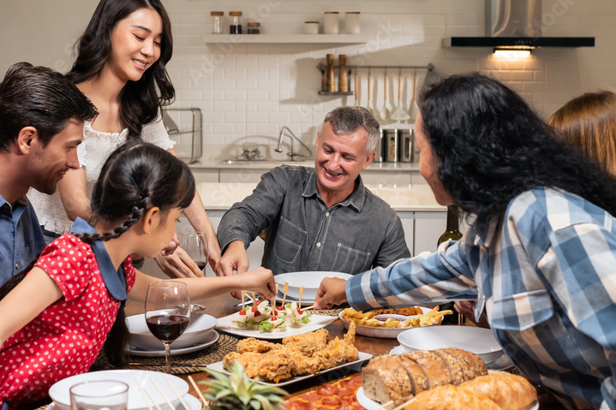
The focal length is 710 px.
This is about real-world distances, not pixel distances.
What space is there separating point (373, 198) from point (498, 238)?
168 centimetres

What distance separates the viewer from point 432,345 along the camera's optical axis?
61.2 inches

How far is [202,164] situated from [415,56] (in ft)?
7.38

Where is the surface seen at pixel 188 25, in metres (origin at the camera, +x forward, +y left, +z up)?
(6.66, 1.11, 1.68)

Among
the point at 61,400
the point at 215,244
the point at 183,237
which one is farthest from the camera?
the point at 215,244

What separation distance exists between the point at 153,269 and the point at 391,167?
9.96 feet

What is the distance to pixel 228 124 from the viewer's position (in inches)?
267

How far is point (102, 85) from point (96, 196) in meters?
1.24

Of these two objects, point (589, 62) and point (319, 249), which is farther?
point (589, 62)

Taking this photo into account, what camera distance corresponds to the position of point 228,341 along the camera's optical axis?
5.71 ft

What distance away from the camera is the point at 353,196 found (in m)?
2.97

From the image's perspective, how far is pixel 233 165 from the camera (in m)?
6.15

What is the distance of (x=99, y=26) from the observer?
8.67 ft

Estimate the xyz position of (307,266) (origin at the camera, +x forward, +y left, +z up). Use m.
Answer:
(2.93, 0.00, -0.25)

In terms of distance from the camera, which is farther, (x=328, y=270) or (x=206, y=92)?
(x=206, y=92)

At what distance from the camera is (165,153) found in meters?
1.59

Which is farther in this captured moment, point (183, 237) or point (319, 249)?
point (319, 249)

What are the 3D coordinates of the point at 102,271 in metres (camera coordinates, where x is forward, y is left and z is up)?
(1.52, 0.44, -0.14)

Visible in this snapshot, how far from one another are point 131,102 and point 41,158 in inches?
44.3

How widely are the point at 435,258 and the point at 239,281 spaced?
0.54 meters

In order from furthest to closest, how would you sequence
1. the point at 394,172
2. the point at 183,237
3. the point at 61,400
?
the point at 394,172 → the point at 183,237 → the point at 61,400

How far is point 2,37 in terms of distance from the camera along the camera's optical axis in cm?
666

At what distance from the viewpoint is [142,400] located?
1.25 metres
